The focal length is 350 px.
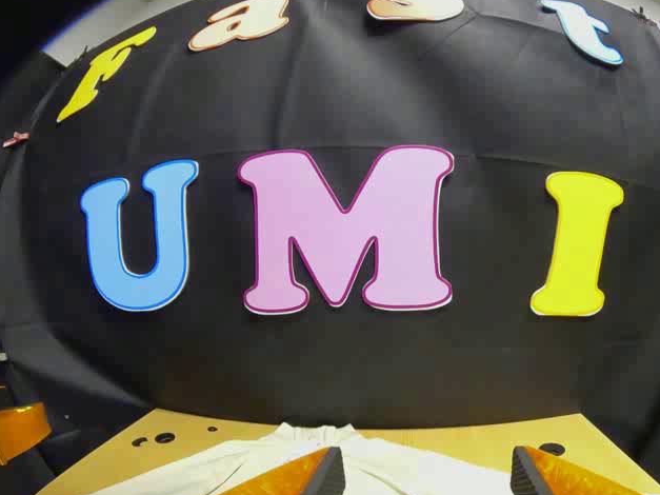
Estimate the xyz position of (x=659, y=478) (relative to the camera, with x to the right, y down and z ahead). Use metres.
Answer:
(0.733, 0.590, 0.307)

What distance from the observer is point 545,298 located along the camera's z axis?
515 mm

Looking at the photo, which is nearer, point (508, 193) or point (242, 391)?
point (508, 193)

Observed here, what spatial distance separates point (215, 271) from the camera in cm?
60.1

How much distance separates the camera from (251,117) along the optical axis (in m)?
0.587

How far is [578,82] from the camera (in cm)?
50.2

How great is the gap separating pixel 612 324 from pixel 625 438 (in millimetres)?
371

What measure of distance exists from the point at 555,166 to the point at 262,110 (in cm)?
55.1

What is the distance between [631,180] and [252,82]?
0.795m

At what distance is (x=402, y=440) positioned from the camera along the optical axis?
0.583m

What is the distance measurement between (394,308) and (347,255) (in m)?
0.128

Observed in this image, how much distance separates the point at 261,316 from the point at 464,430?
0.510m

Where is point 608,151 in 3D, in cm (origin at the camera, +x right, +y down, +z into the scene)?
(53.6, -26.2, 49.5)

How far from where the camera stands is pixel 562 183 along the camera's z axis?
19.99 inches

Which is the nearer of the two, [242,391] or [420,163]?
[420,163]

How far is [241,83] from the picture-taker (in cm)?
59.0

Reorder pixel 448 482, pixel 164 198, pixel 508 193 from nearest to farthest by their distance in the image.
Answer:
pixel 448 482 → pixel 508 193 → pixel 164 198

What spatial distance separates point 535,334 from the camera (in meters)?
0.526

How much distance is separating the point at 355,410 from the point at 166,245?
1.749 feet

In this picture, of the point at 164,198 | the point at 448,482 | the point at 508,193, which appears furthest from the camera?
the point at 164,198

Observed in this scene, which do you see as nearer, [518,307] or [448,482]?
[448,482]

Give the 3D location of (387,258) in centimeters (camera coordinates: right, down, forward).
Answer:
(9.5, 2.0, 55.1)

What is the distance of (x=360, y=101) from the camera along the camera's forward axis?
56.0 centimetres
